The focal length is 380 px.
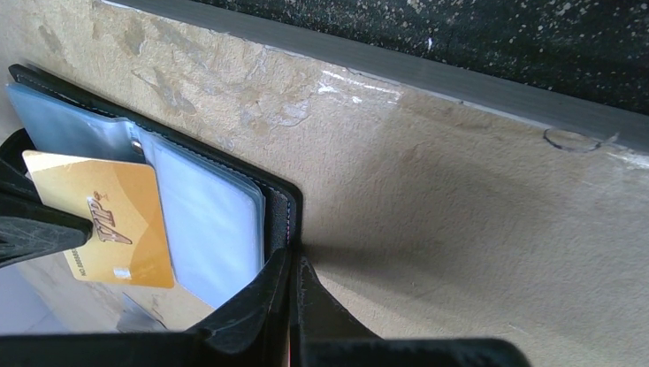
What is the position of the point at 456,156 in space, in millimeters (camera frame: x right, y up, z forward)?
(32, 6, 92)

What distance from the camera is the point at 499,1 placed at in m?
0.085

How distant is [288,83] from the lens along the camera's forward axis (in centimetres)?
10.5

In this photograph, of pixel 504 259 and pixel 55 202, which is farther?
pixel 55 202

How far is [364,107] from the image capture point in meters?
0.098

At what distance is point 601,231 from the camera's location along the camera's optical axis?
0.084 meters

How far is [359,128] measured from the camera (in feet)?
0.335

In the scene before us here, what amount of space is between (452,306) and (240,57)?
0.101 metres

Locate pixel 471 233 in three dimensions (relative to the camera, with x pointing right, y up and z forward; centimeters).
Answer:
(3.9, -1.4, 10.2)

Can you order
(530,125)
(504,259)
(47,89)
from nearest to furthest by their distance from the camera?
(530,125) < (504,259) < (47,89)

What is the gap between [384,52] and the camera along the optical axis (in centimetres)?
10.2

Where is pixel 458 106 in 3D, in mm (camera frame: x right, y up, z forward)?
(30, 17, 85)

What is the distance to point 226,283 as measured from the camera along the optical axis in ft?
0.559

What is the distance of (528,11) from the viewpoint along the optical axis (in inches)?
3.29

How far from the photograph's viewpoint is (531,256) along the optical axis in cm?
9.7

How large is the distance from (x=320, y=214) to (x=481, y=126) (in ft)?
0.202

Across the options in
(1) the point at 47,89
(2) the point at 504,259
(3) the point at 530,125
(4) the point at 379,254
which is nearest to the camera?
(3) the point at 530,125

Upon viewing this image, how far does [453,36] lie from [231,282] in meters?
0.131

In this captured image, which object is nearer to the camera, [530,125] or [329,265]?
[530,125]

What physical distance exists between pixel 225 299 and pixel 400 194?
11.2cm

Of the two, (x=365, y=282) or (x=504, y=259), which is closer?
(x=504, y=259)

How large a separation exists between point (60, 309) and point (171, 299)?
0.520 metres

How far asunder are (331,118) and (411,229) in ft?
0.131
